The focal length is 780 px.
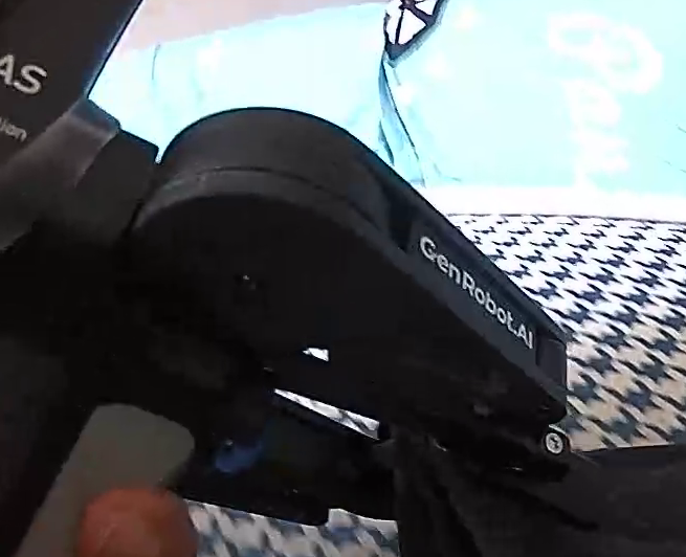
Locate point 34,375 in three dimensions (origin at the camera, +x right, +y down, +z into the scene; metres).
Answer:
(-0.050, 0.013, 0.118)

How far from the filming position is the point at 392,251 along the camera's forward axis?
11.7 cm

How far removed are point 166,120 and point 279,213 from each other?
26.50 inches

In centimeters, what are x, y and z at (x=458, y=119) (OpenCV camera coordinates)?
(8.3, -12.2, 58.2)

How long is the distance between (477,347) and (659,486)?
0.423 feet

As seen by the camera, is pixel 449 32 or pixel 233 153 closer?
pixel 233 153

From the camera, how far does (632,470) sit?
0.776ft

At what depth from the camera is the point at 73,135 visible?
0.378 ft

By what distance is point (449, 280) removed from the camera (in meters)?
0.13

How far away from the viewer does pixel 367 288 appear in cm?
12.0

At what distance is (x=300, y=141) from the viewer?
0.377 feet

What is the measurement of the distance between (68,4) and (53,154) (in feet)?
0.12

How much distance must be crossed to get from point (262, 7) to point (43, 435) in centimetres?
183.0

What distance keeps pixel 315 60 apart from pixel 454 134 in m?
0.15

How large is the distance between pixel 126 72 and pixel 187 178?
72.9 centimetres

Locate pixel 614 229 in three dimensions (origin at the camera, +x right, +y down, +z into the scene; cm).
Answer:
(16.7, -3.5, 47.0)

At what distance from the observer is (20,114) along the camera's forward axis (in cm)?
11.8

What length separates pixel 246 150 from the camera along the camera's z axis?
0.368ft

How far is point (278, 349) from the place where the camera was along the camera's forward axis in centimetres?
13.2

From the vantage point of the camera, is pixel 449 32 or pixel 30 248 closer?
pixel 30 248
